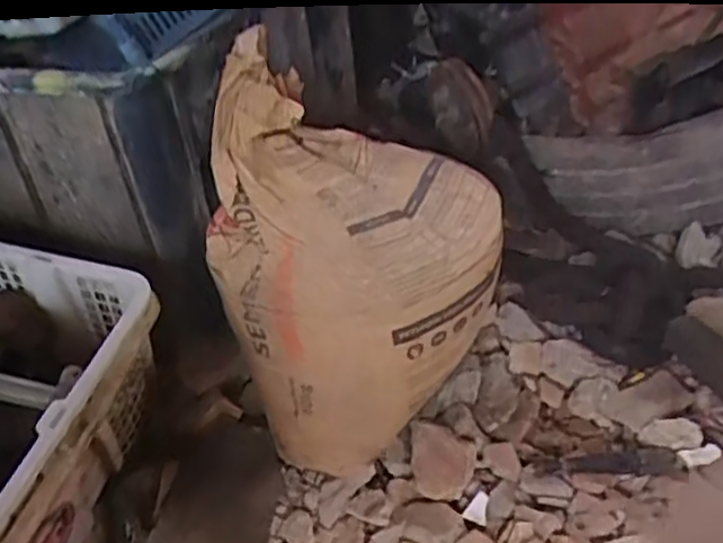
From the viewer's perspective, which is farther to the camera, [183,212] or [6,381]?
[183,212]

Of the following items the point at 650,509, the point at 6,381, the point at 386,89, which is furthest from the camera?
the point at 386,89

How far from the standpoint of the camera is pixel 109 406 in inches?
26.27

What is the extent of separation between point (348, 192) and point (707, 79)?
0.41 metres

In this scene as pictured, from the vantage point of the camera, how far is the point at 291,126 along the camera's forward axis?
2.798ft

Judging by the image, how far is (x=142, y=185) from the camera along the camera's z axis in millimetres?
754

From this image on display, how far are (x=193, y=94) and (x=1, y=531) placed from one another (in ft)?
1.45

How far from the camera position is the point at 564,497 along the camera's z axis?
2.418 ft

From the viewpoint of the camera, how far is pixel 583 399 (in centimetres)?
79.3

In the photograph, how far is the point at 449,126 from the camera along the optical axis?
0.99m

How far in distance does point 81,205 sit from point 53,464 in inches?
11.98

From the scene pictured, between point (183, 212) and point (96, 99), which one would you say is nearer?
point (96, 99)

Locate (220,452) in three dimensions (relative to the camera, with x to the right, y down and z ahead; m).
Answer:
(-0.154, 0.197, 0.804)

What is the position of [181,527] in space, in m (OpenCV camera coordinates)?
(-0.177, 0.253, 0.730)

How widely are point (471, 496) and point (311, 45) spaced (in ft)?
2.06

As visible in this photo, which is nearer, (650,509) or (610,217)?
(650,509)

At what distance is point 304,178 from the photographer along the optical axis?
813mm

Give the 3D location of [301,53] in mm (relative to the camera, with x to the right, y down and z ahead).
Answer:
(-82, -295, 1002)

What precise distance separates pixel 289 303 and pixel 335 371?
0.274 feet

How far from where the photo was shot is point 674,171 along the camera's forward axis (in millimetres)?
889

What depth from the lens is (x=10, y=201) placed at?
0.84 metres

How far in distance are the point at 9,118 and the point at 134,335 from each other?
283 millimetres

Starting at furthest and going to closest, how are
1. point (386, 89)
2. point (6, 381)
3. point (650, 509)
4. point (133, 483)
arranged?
point (386, 89) > point (133, 483) > point (650, 509) > point (6, 381)
